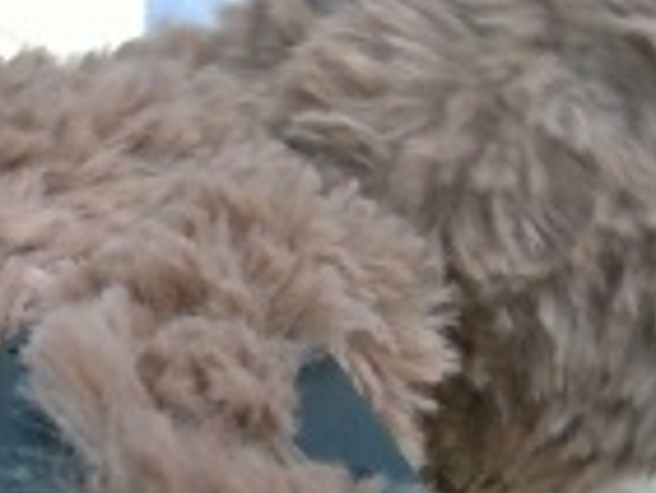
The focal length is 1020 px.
Q1. Looking at this photo, is pixel [16, 34] or pixel [528, 374] farther from where the picture was taken?
A1. Pixel [16, 34], I'd say.

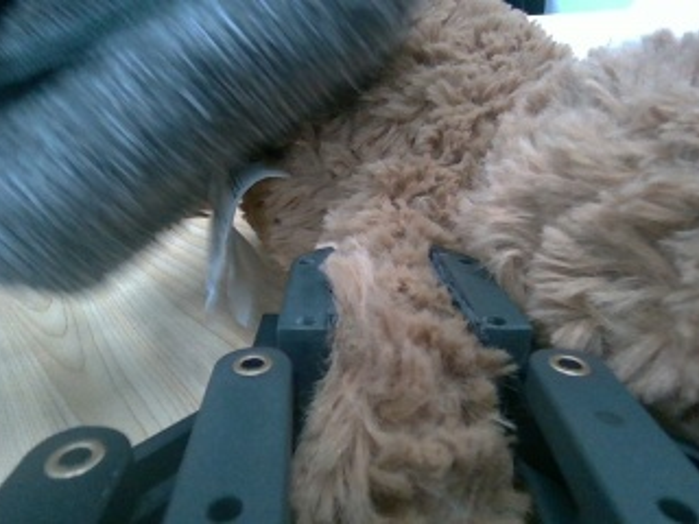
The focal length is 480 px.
Q2. Looking at this photo, is pixel [350, 361] or pixel [396, 171] farther from where the picture was taken?
A2. Pixel [396, 171], I'd say.

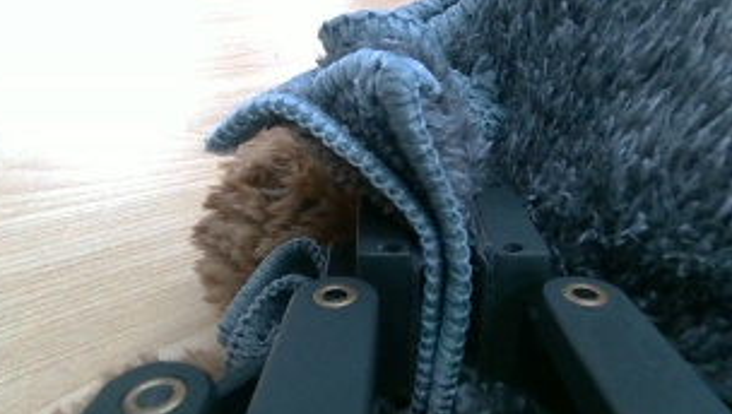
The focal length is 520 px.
Q3. Looking at this photo, is pixel [201, 352] or pixel [352, 123] farther from where the picture was taken?
A3. Pixel [201, 352], I'd say.

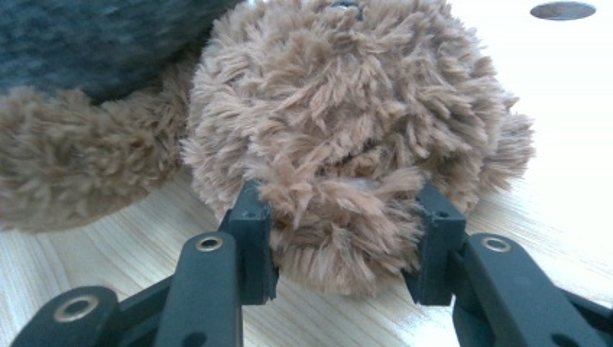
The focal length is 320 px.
Q4. Looking at this photo, is pixel [103, 243] or pixel [201, 88] farther from where the picture was taken?
A4. Pixel [103, 243], I'd say.

